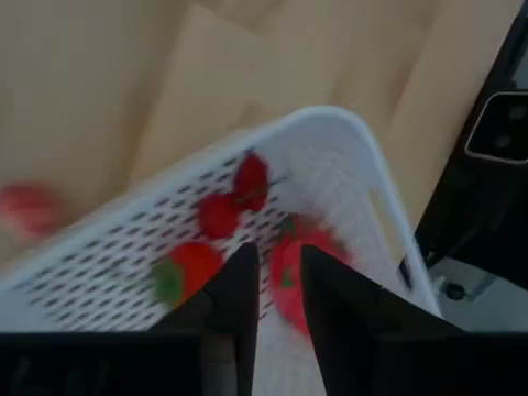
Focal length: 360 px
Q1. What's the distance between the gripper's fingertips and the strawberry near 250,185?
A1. Approximately 94 mm

